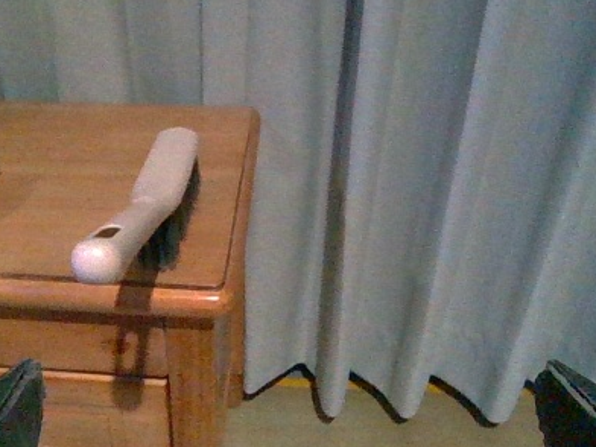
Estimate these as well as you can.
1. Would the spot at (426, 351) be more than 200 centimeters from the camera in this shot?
No
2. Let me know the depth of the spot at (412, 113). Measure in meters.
0.798 meters
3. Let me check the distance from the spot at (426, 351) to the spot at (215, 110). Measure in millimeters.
482 millimeters
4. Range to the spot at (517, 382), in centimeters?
96.7 centimeters
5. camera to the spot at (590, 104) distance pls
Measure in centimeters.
74.3 centimeters
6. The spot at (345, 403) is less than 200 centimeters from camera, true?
Yes
